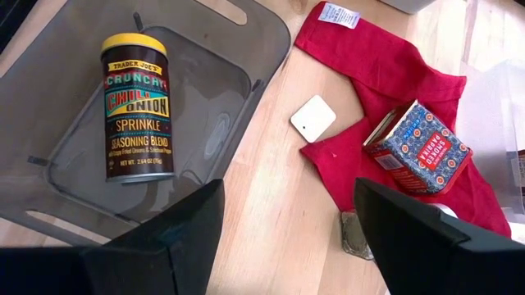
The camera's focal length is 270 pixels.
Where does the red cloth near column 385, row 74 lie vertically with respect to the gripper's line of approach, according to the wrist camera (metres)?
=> up 0.028
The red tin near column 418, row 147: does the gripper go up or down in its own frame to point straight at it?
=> down
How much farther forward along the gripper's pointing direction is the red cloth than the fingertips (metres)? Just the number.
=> 0.227
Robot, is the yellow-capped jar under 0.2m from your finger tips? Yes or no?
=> yes
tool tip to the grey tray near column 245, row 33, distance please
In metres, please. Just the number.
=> 0.235
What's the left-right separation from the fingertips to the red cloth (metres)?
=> right 0.135
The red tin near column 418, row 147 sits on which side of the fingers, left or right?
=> right
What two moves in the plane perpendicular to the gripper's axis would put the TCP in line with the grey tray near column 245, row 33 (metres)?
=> left 0.029, up 0.072
